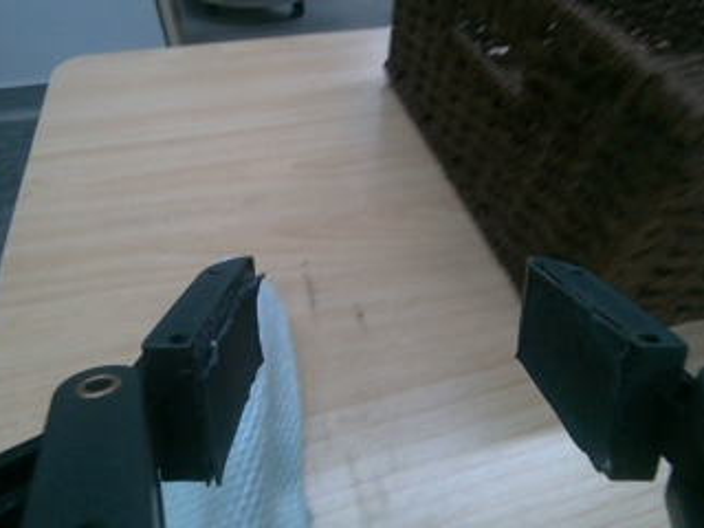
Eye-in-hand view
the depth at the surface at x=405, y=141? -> Approximately 320 mm
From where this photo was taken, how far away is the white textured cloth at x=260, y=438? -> Approximately 171 mm
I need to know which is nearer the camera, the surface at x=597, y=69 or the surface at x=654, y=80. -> The surface at x=654, y=80
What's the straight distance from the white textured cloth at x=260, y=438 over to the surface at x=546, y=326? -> Approximately 119 mm
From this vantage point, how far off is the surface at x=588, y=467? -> Approximately 184 mm
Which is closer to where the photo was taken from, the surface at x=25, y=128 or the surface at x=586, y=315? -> The surface at x=586, y=315
